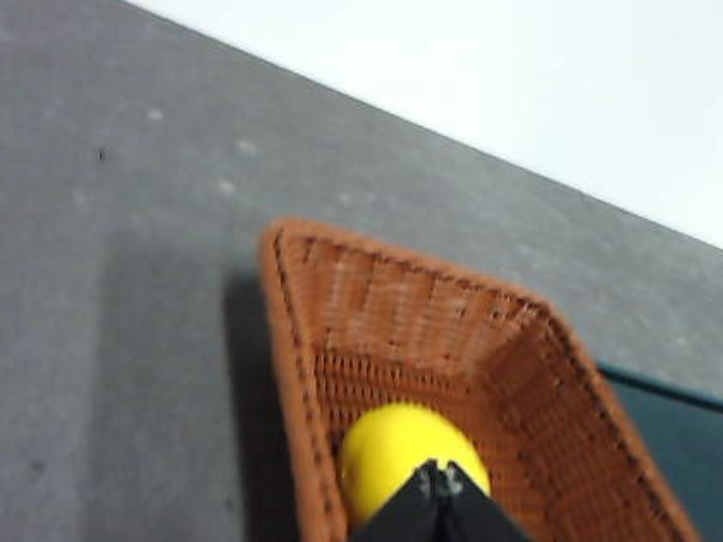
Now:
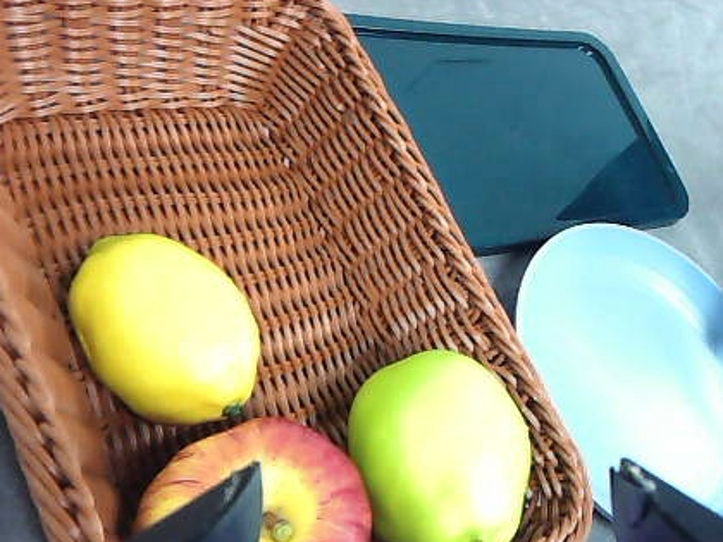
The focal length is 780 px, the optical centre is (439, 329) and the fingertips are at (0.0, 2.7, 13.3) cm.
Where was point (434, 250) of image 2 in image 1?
[639, 494]
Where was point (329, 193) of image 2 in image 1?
[539, 448]
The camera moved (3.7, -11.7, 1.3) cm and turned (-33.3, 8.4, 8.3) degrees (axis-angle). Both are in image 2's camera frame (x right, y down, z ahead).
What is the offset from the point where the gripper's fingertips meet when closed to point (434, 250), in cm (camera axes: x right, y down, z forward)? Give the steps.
Same point in image 1: (639, 494)
Lens distortion: small
With the camera's turn undone = (639, 494) rotated by (33.3, -8.4, -8.3) degrees = (514, 2)
Shift in y = 2 - 250 = -248 px
Pixels from centre = 2 - 329 = -327 px
Depth = (focal length · move down - pixels from centre · move ahead) / shift = (780 · (-11.7) - (-327) · 1.3) / (-248) = (-9126 - (-425.1)) / (-248) = -8700.9 / (-248) = 35.1 cm
Right of the camera = (x - centre x) · depth / focal length = (434 - 439) · 35.1 / 780 = -0.2 cm
Down from the camera = (y - centre y) · depth / focal length = (250 - 329) · 35.1 / 780 = -3.6 cm
Offset = (right, down, depth) - fingertips = (-0.2, -3.6, 35.1) - (0.0, 2.7, 13.3) = (-0.2, -6.3, 21.8) cm
If I closed now, would that point be between the fingertips? no
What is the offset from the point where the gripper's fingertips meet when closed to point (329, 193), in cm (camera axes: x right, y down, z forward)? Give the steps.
Same point in image 1: (539, 448)
Lens distortion: small
With the camera's turn undone = (539, 448) rotated by (33.3, -8.4, -8.3) degrees = (407, -36)
Shift in y = -36 - 193 = -229 px
Pixels from centre = -36 - 329 = -365 px
Depth = (focal length · move down - pixels from centre · move ahead) / shift = (780 · (-11.7) - (-365) · 1.3) / (-229) = (-9126 - (-474.5)) / (-229) = -8651.5 / (-229) = 37.8 cm
Right of the camera = (x - centre x) · depth / focal length = (329 - 439) · 37.8 / 780 = -5.3 cm
Down from the camera = (y - centre y) · depth / focal length = (193 - 329) · 37.8 / 780 = -6.6 cm
Offset = (right, down, depth) - fingertips = (-5.3, -6.6, 37.8) - (0.0, 2.7, 13.3) = (-5.3, -9.3, 24.5) cm
If I closed now, would that point be between the fingertips? no
